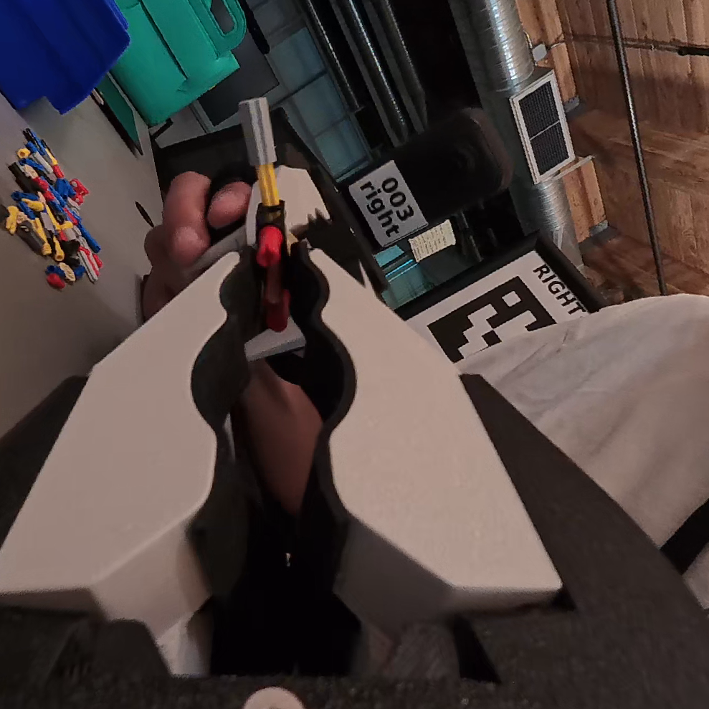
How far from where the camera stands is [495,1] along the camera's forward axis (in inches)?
139.26

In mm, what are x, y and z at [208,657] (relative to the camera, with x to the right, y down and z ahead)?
(-53, 105, 203)

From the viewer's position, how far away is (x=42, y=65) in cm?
38.0

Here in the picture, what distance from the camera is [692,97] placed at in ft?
12.353

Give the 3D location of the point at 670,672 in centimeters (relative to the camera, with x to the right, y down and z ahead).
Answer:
(3.0, 3.1, 6.4)

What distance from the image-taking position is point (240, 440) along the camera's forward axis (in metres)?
0.376

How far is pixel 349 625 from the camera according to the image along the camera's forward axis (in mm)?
303

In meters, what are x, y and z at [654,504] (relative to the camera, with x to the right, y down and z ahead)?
(0.166, 0.083, 0.359)

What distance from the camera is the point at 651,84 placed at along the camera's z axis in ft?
13.024

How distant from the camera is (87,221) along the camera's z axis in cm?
40.7

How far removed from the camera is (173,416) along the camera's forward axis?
0.085 metres

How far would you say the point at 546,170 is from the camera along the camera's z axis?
4.193m
